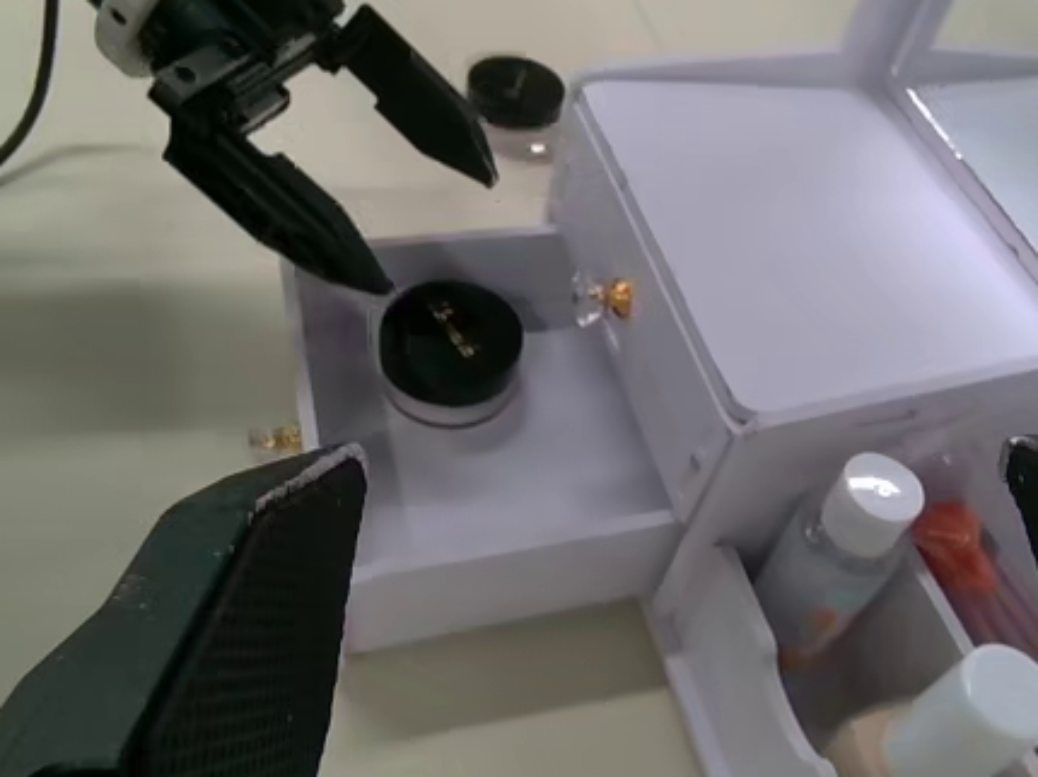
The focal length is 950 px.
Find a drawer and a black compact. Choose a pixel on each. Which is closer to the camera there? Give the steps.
Drawer: at (686, 430), depth ≈ 29.1 cm
Black compact: at (450, 334), depth ≈ 35.5 cm
Compare the depths: 29.1 < 35.5
Answer: drawer
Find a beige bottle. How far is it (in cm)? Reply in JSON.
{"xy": [918, 761], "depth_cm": 23.5}
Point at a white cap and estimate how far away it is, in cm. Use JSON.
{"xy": [993, 708], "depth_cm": 21.7}
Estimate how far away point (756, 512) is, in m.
0.291
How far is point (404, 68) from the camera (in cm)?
33.9
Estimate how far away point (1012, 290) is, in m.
0.308
